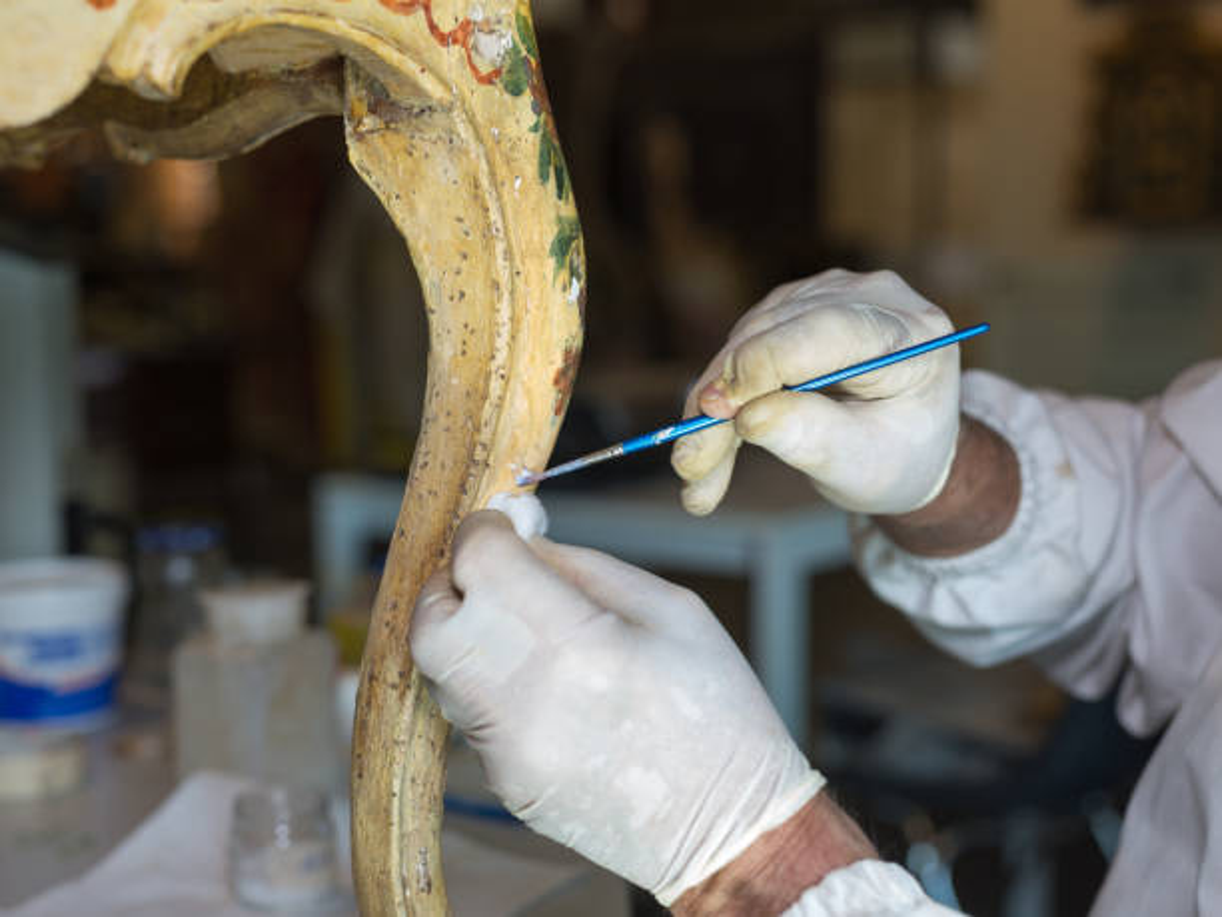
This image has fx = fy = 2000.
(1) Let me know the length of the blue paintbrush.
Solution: 188 millimetres.
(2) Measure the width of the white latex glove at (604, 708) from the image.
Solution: Just about 98 millimetres.
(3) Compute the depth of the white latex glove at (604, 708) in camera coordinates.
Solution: Maybe 689 millimetres.
